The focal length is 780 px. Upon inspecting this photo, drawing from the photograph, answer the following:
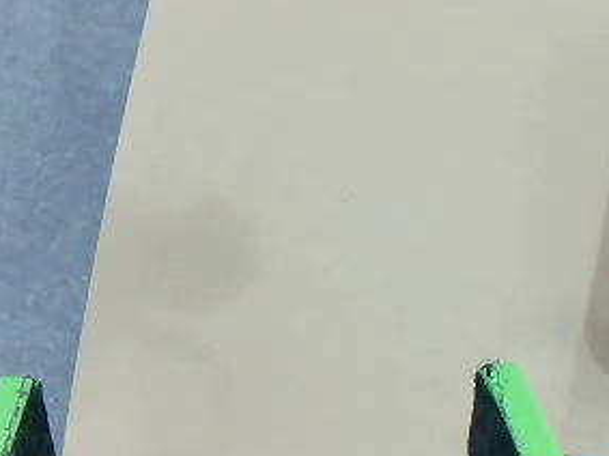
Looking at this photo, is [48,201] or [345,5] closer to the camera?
[345,5]

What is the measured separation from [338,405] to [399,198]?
0.103 m

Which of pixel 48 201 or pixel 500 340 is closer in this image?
pixel 500 340

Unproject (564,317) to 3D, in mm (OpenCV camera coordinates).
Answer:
(130, 46, 376)

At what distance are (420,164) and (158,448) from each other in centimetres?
18.5

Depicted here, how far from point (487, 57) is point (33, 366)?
1036mm

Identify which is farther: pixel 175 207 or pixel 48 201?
pixel 48 201

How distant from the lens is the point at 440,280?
369 millimetres

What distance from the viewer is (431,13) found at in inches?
13.98

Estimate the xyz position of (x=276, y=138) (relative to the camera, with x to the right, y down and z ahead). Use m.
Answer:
(-0.013, -0.041, 0.355)

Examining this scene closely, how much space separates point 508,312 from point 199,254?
0.152 m

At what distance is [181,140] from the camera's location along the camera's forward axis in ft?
1.152

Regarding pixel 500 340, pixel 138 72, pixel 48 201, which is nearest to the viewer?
pixel 138 72

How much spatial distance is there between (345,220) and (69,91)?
0.908 metres

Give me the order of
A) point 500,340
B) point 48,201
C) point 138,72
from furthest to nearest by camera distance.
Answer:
point 48,201
point 500,340
point 138,72

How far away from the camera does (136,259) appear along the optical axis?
1.165 ft

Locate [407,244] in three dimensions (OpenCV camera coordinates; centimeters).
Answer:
(4.8, 0.8, 36.6)

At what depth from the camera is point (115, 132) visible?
1.167m

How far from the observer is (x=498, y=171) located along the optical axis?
0.366m

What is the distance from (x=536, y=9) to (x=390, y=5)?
0.073 metres

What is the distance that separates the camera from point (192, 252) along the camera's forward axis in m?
0.357

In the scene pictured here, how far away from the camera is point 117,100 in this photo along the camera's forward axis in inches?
45.76

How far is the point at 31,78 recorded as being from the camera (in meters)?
1.154
